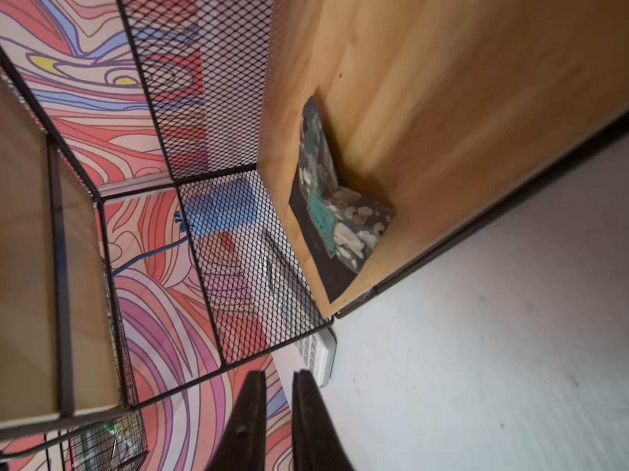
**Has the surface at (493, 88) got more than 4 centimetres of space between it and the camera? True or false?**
True

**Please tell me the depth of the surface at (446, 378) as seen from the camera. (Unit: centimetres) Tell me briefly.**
Seen from the camera, the surface at (446, 378) lies at a depth of 13.5 centimetres.

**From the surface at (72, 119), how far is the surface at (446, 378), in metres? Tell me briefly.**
Measured point to point, the surface at (72, 119) and the surface at (446, 378) are 0.653 metres apart.

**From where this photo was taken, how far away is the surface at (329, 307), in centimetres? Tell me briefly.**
Along the camera's viewing axis, the surface at (329, 307) is 18.8 centimetres out.

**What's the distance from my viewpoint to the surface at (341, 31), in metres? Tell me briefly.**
The surface at (341, 31) appears at a camera distance of 0.115 metres.

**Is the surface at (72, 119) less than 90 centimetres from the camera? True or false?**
True

